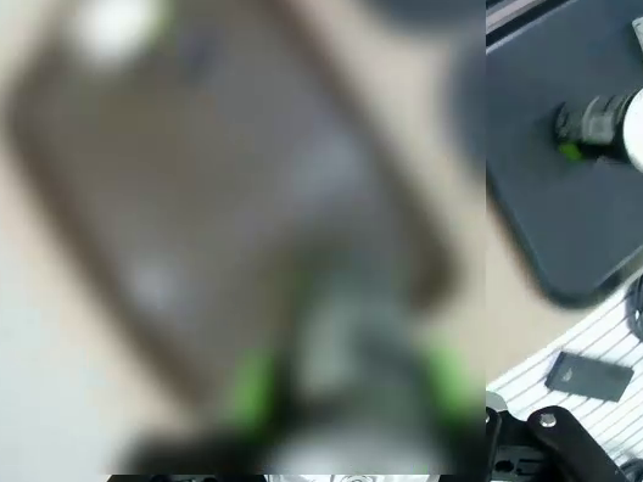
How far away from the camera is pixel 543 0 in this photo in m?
0.310

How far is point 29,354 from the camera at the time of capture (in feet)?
1.365

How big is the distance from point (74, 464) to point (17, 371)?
0.465 ft

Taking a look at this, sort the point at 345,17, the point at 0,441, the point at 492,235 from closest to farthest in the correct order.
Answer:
1. the point at 345,17
2. the point at 492,235
3. the point at 0,441

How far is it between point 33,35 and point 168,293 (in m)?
0.290

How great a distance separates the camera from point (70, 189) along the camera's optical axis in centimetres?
36.3

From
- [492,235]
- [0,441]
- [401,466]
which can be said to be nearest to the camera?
[401,466]

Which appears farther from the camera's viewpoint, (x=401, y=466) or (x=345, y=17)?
(x=345, y=17)

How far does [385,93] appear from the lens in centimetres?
33.8

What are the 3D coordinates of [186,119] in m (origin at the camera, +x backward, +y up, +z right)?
(-0.346, 0.100, -0.112)

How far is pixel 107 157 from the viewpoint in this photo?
355 millimetres

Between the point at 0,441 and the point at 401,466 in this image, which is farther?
the point at 0,441

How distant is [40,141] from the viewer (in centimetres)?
35.3

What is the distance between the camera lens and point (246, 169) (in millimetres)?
355

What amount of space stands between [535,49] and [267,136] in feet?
0.788

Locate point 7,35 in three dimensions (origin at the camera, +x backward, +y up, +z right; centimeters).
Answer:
(-33.4, 20.8, -32.2)

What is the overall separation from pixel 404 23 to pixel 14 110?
0.375 metres

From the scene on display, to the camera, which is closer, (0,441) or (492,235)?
(492,235)

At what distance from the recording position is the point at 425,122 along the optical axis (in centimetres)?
34.2

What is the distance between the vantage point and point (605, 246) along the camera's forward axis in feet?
1.171

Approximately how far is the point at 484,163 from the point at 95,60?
13.80 inches

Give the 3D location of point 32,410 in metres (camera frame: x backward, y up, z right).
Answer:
(-0.438, -0.211, -0.360)

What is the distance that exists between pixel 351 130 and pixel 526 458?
0.957 ft
